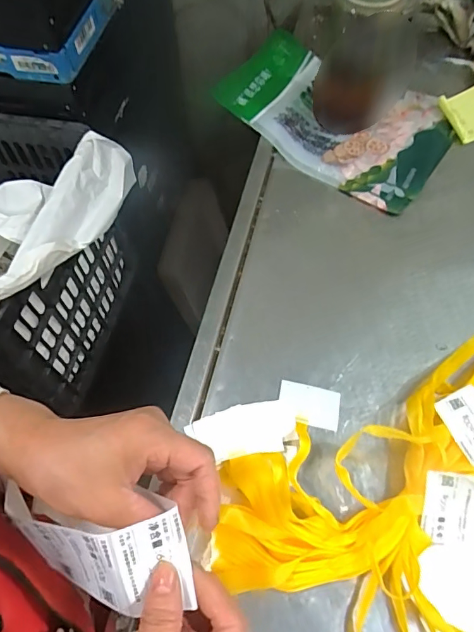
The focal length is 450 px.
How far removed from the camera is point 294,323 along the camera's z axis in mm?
491

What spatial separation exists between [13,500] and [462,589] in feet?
1.203

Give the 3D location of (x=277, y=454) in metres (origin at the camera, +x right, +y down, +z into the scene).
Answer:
(0.037, 0.126, 0.407)

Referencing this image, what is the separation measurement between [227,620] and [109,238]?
0.542m

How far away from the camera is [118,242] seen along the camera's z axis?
72.1 centimetres

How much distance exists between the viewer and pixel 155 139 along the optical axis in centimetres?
87.5

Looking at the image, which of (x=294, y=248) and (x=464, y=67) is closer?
(x=294, y=248)

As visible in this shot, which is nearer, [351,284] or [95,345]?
[351,284]

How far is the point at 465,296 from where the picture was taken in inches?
19.53

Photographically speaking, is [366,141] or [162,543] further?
[366,141]

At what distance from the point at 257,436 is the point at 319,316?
15.5 cm

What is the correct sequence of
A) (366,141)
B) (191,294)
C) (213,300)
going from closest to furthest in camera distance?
(213,300)
(366,141)
(191,294)

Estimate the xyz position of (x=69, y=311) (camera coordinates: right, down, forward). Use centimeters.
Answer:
(-22.7, -0.6, 60.3)

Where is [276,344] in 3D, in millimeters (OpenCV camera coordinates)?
(42, 30, 479)

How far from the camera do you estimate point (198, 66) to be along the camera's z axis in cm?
89.0

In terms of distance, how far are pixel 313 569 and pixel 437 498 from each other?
11.6 cm

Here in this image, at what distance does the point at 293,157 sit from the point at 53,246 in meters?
0.324

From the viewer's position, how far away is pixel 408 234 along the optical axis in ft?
1.780

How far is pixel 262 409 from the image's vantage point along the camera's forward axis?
0.431 m

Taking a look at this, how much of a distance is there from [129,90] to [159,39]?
154mm

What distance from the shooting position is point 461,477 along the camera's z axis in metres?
0.363

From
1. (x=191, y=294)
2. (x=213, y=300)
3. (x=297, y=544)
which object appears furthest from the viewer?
(x=191, y=294)

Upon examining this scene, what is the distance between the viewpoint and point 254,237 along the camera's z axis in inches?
21.46
